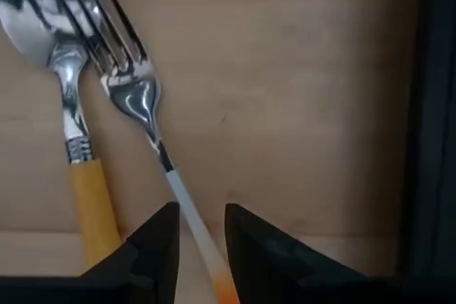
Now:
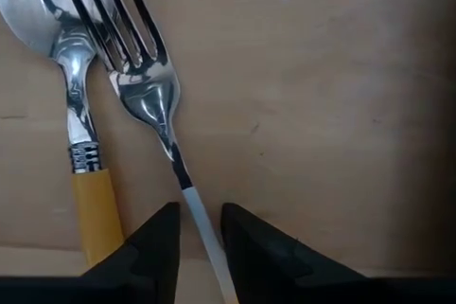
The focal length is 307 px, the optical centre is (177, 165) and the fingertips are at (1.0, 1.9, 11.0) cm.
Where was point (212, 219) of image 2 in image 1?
[193, 198]
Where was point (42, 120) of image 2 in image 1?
[41, 121]
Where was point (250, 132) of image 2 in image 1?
[220, 122]
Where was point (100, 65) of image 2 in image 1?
[91, 71]
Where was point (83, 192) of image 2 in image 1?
[78, 180]
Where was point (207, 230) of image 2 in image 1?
[190, 210]
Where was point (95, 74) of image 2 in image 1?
[86, 79]
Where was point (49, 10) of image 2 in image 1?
[46, 28]
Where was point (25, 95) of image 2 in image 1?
[25, 101]
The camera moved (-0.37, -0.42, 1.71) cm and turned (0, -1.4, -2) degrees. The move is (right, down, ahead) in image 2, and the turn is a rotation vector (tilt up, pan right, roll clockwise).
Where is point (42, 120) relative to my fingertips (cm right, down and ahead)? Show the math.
Match in image 1: (41, 121)
Lens distortion: small
Without the rotation = (41, 121) rotated by (0, 1.4, 2) degrees = (51, 117)
Parallax in x = 51 − 42 = 9 px, too small to triangulate
Depth by eye ≈ 10.2 cm
Right of the camera = (x − centre x) × depth / focal length = (42 − 177) × 10.2 / 307 = -4.5 cm
Down from the camera = (y − centre y) × depth / focal length = (120 − 165) × 10.2 / 307 = -1.5 cm
Offset = (right, down, depth) − fingertips = (-4.5, -1.5, 10.2) − (1.0, 1.9, 11.0) = (-5.5, -3.4, -0.8) cm
Between the fingers? no
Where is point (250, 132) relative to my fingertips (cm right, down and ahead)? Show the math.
Match in image 1: (220, 122)
Lens distortion: small
Without the rotation = (220, 122) rotated by (0, 1.4, 2) degrees = (229, 124)
Parallax in x = 229 − 250 = -21 px
Pixels from centre = 229 − 177 = 52 px
Depth = (focal length × move right − pixels from centre × move ahead) / parallax = (307 × (-0.37) − 52 × 1.71) / (-21) = (-113.59 − 88.92) / (-21) = -202.51 / (-21) = 9.6 cm
Right of the camera = (x − centre x) × depth / focal length = (250 − 177) × 9.6 / 307 = 2.3 cm
Down from the camera = (y − centre y) × depth / focal length = (132 − 165) × 9.6 / 307 = -1.0 cm
Offset = (right, down, depth) − fingertips = (2.3, -1.0, 9.6) − (1.0, 1.9, 11.0) = (1.3, -2.9, -1.4) cm
Between the fingers? no
